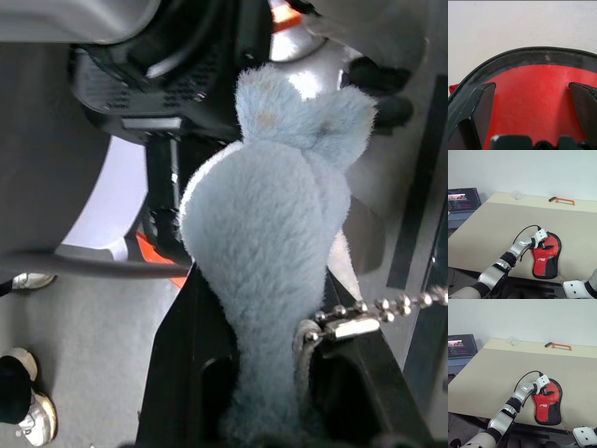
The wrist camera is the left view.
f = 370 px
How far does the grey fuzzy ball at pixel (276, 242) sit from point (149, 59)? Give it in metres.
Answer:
0.131 m
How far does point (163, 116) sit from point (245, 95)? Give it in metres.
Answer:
0.096 m
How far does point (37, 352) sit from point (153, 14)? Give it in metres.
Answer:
1.169 m
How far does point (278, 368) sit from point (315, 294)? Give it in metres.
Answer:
0.015 m
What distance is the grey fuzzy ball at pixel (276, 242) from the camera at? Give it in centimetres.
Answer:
6.6 cm
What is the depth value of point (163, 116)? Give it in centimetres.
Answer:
17.5 cm
